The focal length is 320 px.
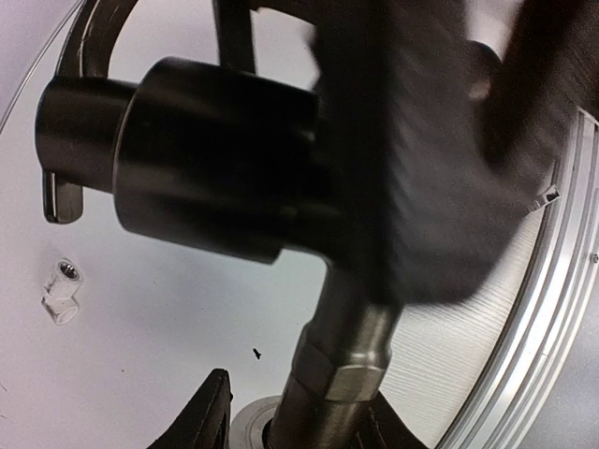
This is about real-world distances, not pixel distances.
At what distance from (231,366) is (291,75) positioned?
0.961 ft

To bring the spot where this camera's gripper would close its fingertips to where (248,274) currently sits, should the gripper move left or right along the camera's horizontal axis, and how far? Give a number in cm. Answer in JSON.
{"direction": "left", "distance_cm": 3.9}

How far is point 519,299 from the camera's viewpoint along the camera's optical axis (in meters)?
0.258

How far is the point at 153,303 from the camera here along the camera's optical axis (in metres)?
0.288

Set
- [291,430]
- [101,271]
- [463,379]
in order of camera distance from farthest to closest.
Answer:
[101,271] > [463,379] > [291,430]

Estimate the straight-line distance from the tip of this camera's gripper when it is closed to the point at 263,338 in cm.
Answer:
19.3

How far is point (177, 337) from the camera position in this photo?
0.282m

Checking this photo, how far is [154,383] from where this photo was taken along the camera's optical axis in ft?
0.913

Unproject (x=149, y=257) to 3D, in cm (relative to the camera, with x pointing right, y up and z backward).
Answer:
(-14.1, -3.8, -29.4)

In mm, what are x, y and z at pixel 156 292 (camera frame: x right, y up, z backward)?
(-132, -72, -289)

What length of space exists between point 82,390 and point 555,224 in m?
0.562

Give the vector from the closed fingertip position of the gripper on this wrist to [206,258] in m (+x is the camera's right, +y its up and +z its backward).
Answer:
(-0.080, 0.015, -0.195)

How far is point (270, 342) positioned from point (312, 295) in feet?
0.192

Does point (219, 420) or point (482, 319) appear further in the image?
point (482, 319)

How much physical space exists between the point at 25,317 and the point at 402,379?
17.70 inches

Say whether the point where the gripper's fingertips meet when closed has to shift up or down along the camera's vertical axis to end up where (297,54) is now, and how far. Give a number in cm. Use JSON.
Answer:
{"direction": "up", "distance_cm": 22.6}

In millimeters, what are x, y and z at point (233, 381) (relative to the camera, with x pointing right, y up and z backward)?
(-55, -154, -273)

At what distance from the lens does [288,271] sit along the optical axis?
0.926ft

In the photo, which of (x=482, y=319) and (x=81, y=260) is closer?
(x=482, y=319)

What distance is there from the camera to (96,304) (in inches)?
11.51

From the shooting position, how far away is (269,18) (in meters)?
0.317

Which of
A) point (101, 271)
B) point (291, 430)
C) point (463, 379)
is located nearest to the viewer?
point (291, 430)

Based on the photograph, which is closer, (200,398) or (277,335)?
(200,398)

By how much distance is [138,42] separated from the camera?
32.8 cm

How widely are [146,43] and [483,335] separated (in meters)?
0.500

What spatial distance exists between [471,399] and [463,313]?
0.094 meters

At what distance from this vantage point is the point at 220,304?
11.15 inches
